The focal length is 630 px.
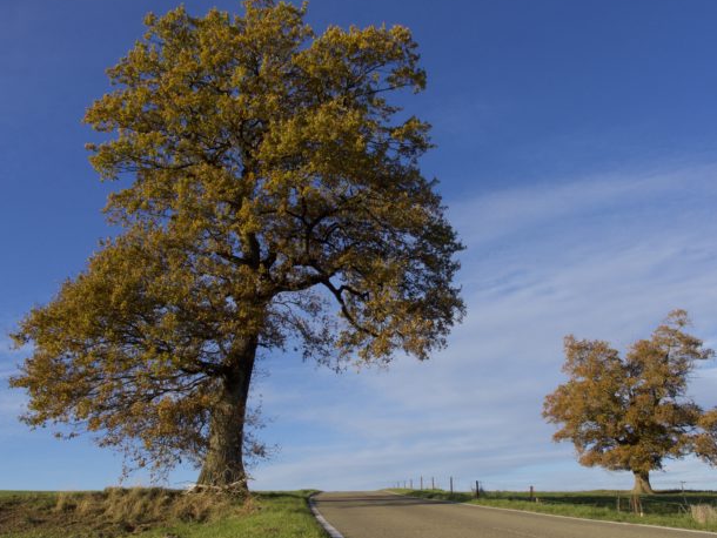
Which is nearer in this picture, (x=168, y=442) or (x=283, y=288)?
(x=168, y=442)

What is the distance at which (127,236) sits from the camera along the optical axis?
20.4m

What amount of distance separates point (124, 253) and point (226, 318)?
12.0 ft

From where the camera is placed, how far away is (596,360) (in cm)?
4632

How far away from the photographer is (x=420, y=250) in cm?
2360

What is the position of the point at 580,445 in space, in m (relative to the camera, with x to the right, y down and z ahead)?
(16.44, 13.11, 46.70)

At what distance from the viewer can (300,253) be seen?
2285cm

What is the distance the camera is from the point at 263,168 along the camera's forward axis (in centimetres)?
2052

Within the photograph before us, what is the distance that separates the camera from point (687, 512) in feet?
61.9

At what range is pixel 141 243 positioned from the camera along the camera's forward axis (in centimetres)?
2029

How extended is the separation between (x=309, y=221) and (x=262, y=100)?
4.60 m

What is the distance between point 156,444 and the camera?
1921 cm

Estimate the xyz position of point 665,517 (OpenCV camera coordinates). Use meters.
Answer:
(8.26, 6.68, 16.93)

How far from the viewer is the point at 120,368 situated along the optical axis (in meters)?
18.6

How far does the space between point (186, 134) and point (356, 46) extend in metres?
6.78

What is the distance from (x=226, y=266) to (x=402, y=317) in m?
6.01

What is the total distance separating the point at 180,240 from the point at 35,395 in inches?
243

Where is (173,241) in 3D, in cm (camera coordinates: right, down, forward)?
(-575, -87, 1960)

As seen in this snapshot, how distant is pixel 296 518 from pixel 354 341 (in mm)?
9476

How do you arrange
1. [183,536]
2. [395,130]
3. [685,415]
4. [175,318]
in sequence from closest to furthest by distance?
[183,536], [175,318], [395,130], [685,415]

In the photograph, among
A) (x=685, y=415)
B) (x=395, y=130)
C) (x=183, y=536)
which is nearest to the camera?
(x=183, y=536)

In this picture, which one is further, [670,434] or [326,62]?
[670,434]

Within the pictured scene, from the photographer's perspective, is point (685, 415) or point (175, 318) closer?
point (175, 318)
